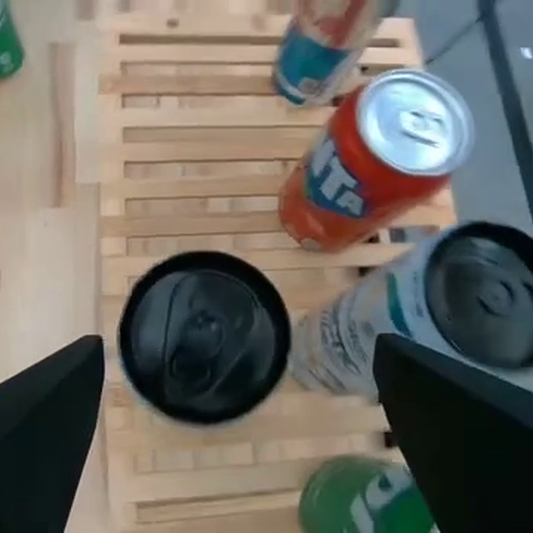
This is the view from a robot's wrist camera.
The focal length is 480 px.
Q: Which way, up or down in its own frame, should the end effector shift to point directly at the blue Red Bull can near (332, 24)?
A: Move the gripper up.
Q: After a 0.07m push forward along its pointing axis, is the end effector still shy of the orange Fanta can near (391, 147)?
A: yes
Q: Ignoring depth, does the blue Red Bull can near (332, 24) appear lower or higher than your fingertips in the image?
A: The blue Red Bull can near (332, 24) is higher in the image.
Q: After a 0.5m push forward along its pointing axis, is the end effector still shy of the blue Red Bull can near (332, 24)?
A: no
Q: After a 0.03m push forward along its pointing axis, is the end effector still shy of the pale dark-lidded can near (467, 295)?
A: yes
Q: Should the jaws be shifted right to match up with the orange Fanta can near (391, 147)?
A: yes
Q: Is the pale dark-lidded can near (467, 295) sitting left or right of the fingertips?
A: Looks like right.
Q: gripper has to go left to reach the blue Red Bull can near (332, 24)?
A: no
